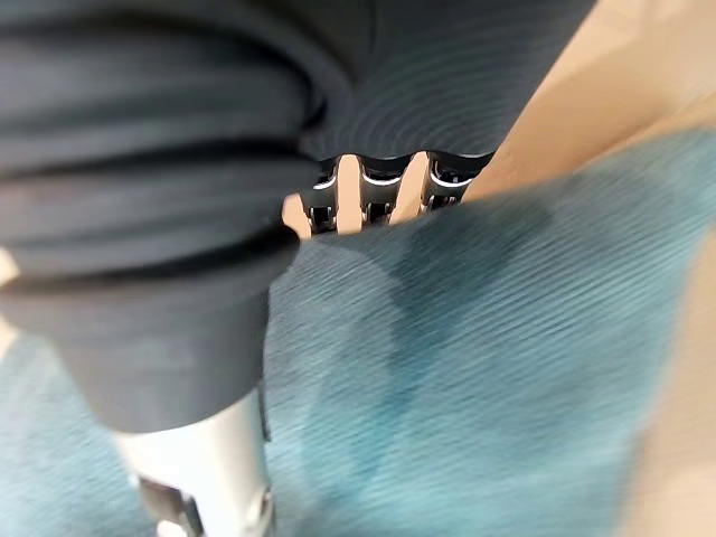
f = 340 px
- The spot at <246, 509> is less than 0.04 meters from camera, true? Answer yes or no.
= no
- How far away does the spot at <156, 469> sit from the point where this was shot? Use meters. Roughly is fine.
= 0.07
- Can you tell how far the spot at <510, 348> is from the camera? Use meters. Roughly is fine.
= 0.11
